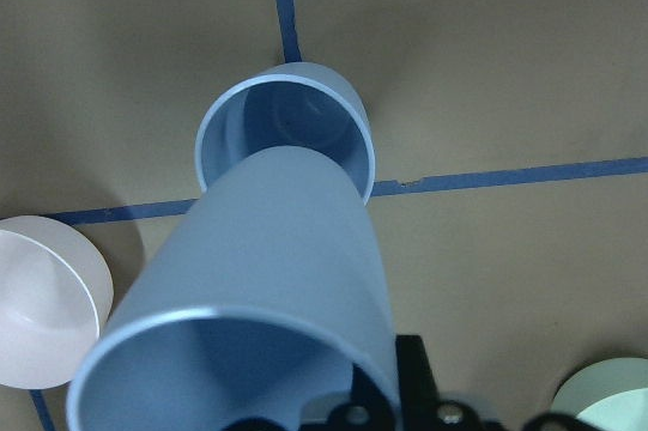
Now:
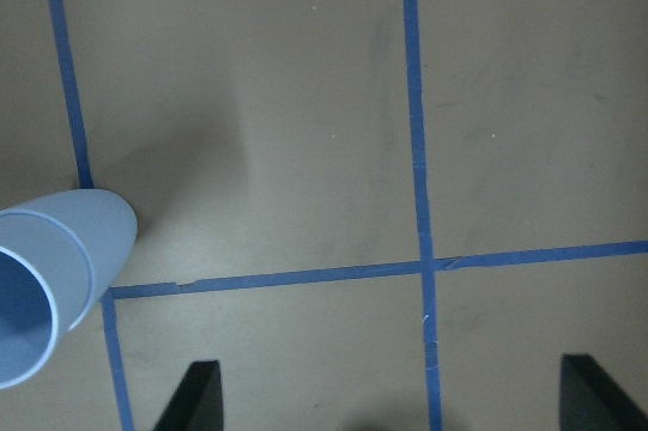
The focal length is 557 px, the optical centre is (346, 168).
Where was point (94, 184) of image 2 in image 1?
[303, 59]
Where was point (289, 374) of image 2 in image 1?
[526, 287]
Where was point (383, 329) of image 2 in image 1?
out of view
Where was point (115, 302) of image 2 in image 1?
hidden
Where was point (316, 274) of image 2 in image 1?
[573, 169]
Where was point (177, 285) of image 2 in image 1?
[400, 184]
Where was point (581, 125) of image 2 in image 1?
out of view
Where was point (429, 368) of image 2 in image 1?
out of view
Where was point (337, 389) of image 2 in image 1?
[582, 305]
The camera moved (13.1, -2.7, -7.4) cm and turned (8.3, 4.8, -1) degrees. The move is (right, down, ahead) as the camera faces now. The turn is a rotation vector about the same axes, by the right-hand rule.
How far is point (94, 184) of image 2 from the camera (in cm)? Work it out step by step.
In image 1: (303, 59)
Lens distortion: small
With the camera's turn undone = (303, 59) rotated by (-8.3, -4.8, 1) degrees = (258, 139)
Shift in x = 258 - 94 = 164 px
Pixels from centre = 258 - 346 = -88 px
Depth = (focal length × move right - pixels from centre × move ahead) / shift = (557 × 13.1 - (-88) × (-7.4)) / 164 = (7296.7 - 651.2) / 164 = 6645.5 / 164 = 40.5 cm
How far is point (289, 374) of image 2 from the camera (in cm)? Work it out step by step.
In image 1: (526, 287)
Lens distortion: small
With the camera's turn undone = (526, 287) rotated by (-8.3, -4.8, 1) degrees = (479, 374)
Shift in x = 479 - 289 = 190 px
Pixels from centre = 479 - 346 = 133 px
Depth = (focal length × move right - pixels from centre × move ahead) / shift = (557 × 13.1 - 133 × (-7.4)) / 190 = (7296.7 - (-984.2)) / 190 = 8280.9 / 190 = 43.6 cm
